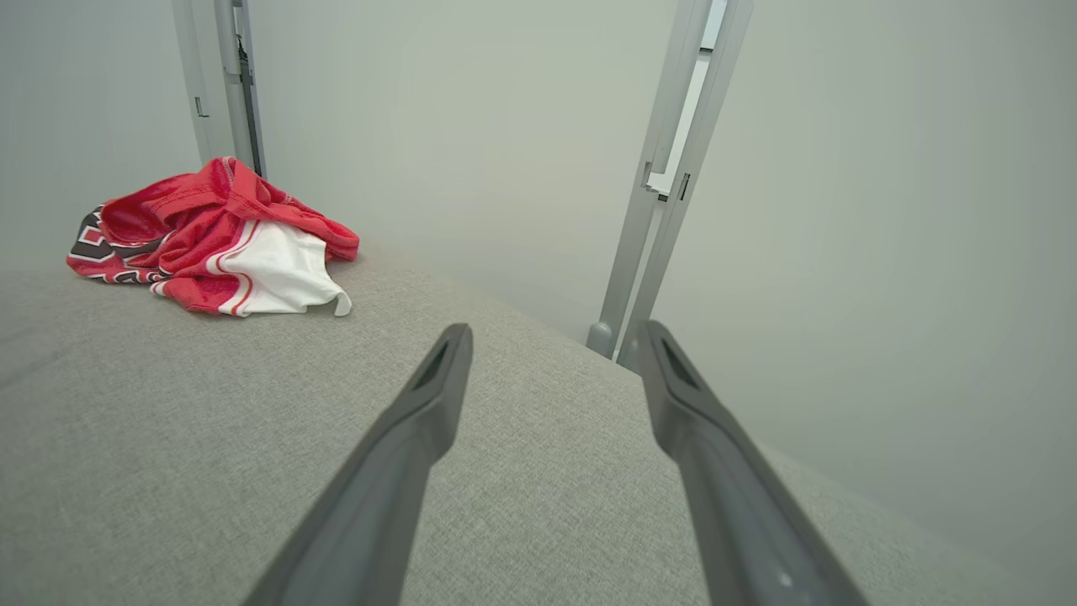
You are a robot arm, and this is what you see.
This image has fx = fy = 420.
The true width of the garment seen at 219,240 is 0.200 meters.
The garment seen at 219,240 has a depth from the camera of 0.365 meters.
